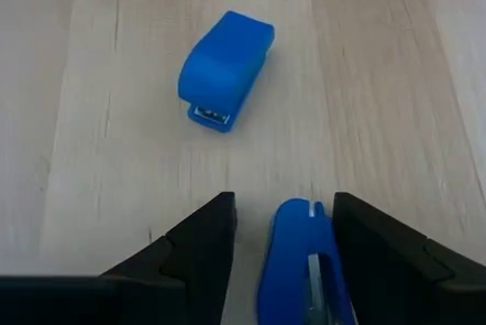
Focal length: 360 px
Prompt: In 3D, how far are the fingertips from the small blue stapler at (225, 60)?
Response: 4.7 cm in a straight line.

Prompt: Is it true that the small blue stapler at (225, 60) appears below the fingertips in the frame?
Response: No.

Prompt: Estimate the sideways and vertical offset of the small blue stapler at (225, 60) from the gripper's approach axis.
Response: Shift 1.7 cm to the left and 4.3 cm up.

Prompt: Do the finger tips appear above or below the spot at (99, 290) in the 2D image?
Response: In the 2D image, the finger tips are above the spot at (99, 290).

